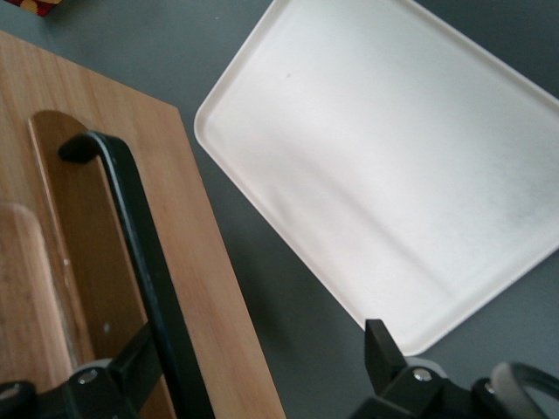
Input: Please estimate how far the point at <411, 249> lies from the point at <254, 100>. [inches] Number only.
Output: 9.9
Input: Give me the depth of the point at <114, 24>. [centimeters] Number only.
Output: 51.2
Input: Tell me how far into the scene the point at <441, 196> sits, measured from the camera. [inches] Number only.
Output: 12.9
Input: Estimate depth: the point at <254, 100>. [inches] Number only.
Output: 16.3
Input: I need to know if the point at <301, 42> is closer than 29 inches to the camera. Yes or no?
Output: yes
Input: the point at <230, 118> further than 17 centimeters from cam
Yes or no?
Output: yes
